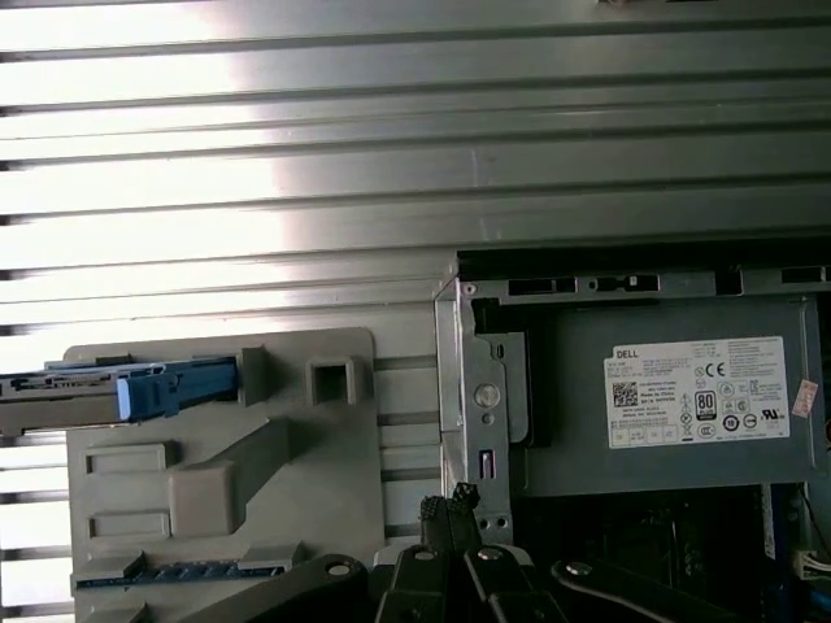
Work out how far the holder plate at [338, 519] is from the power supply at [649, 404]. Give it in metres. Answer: 0.234 m.
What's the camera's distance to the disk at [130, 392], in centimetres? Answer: 20.2 cm.
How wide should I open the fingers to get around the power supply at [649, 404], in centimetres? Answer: 7.7 cm.
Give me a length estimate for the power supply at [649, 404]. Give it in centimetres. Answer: 11.4 cm.
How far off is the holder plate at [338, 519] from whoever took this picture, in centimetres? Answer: 35.6 cm.
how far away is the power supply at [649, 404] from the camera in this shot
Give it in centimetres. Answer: 21.2 cm.
